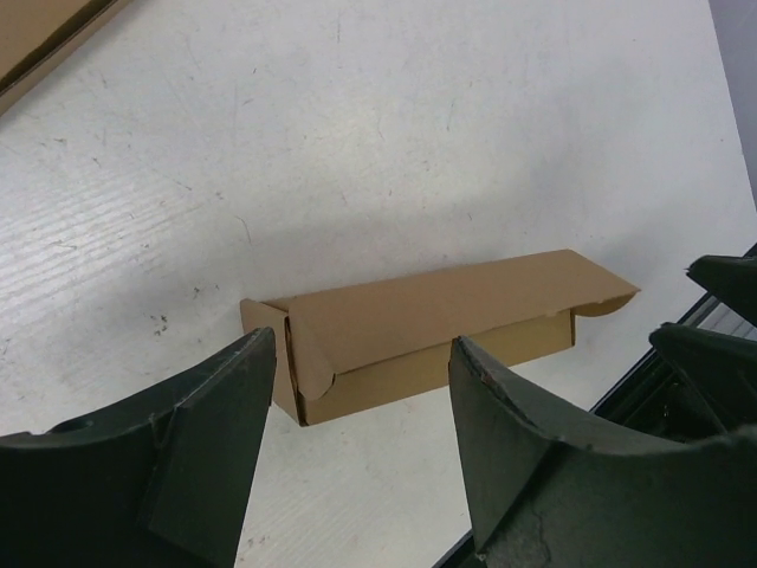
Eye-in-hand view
- Fingertips: closer than 3 centimeters to the box seen at [363, 346]? Yes or no?
- No.
